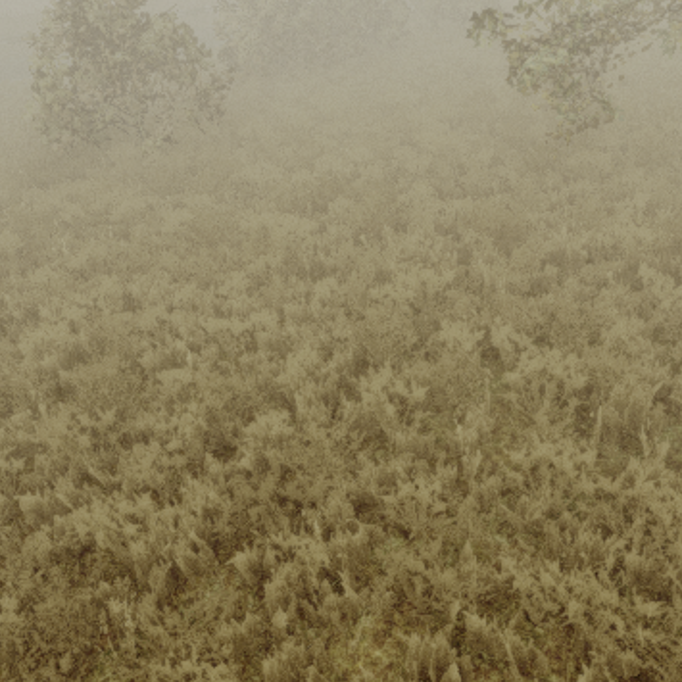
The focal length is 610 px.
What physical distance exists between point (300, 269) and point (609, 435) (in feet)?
14.2

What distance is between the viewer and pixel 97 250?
839 centimetres

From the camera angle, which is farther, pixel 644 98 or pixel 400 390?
pixel 644 98

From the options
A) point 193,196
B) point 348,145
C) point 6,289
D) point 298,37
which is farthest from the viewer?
point 298,37

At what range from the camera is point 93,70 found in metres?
12.0

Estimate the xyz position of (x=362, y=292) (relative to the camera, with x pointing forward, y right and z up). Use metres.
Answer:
(6.80, 0.26, 0.56)

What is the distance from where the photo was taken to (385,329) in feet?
18.9

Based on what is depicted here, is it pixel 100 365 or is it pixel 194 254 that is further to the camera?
pixel 194 254

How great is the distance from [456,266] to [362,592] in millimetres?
4251

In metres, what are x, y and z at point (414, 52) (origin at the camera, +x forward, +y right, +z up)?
(16.39, 2.08, 8.11)

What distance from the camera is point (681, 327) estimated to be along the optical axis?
591 cm

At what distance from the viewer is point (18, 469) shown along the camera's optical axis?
5.81m

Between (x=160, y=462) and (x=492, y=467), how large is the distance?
2.75m

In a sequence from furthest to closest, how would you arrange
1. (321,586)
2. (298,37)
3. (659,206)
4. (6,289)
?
1. (298,37)
2. (6,289)
3. (659,206)
4. (321,586)

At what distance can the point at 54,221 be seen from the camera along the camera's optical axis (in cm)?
968

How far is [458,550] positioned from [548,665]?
36.0 inches

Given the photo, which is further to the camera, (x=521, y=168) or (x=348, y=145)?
(x=348, y=145)

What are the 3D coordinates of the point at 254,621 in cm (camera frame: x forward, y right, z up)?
(406, -51, -171)

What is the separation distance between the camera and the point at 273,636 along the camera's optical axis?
4148 mm

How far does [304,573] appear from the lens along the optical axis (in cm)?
422

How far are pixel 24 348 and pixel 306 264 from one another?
124 inches

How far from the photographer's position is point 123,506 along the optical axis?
457 cm

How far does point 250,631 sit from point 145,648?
61cm
